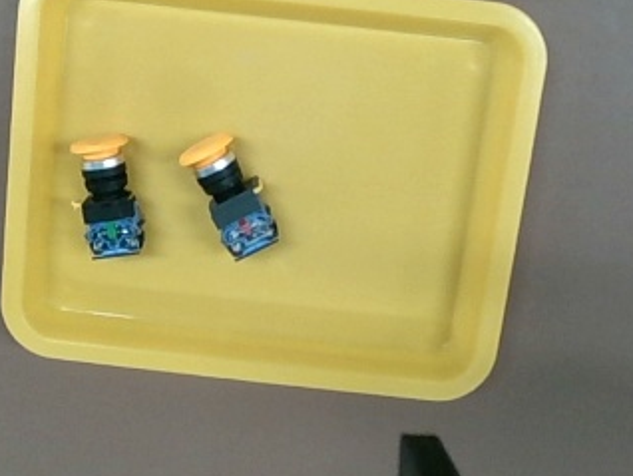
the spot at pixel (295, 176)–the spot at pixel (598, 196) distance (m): 0.206
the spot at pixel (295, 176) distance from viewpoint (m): 0.524
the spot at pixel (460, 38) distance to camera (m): 0.509
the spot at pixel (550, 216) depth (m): 0.544
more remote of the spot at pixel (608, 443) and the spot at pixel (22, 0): spot at pixel (608, 443)
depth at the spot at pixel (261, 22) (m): 0.497
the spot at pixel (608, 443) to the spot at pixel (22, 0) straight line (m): 0.506
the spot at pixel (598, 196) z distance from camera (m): 0.543
